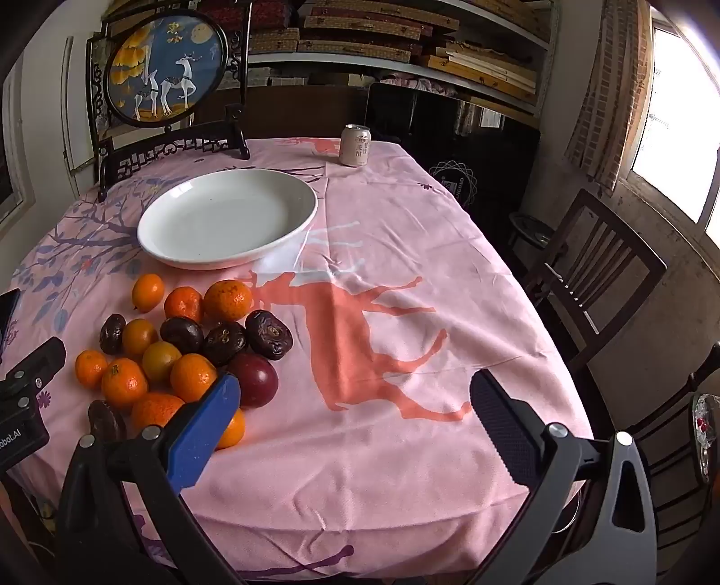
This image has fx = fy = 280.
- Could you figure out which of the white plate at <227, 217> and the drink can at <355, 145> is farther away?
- Farther: the drink can
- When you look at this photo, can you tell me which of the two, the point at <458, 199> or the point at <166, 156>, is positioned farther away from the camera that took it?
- I think the point at <458, 199>.
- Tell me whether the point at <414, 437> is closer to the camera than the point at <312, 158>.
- Yep
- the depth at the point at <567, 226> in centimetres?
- 61.0 cm from the camera.
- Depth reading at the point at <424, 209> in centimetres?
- About 43.2 cm.
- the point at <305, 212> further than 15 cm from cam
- Yep
